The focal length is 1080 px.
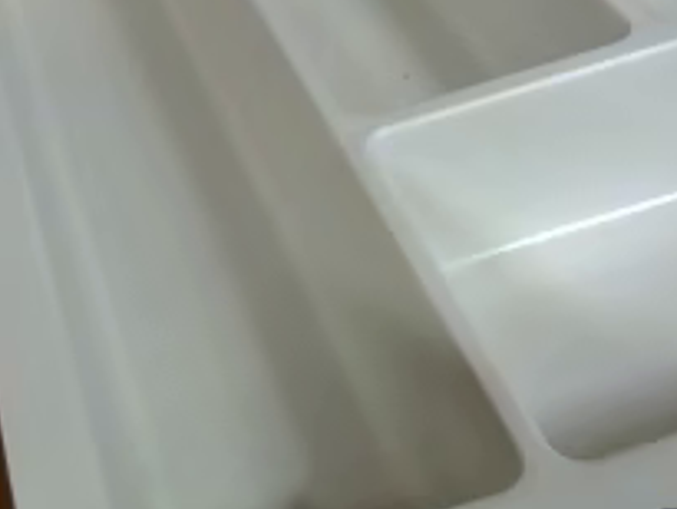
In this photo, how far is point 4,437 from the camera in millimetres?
198

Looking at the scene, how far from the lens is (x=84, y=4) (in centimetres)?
37.6

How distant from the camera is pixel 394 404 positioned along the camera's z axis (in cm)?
24.9

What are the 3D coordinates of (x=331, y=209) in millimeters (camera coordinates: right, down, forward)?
(-3, -11, 262)

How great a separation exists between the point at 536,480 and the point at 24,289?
0.11 metres

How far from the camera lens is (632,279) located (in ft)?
0.94

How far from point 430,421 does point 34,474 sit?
0.08 m

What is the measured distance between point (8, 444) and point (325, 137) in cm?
10.9

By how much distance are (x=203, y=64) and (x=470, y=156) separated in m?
0.11

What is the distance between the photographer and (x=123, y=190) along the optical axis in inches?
12.36

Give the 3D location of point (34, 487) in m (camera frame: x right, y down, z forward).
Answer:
(-0.056, 0.043, 0.192)

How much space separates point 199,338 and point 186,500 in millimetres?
46

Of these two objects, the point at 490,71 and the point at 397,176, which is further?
the point at 490,71

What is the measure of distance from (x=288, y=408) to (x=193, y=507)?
0.03 m

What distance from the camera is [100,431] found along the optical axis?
20.8 centimetres

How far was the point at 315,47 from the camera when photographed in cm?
35.7

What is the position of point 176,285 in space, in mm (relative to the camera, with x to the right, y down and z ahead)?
(-44, 8, 289)

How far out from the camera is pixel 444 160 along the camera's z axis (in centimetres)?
27.1

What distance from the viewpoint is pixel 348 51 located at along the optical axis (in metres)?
0.35

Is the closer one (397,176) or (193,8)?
(397,176)
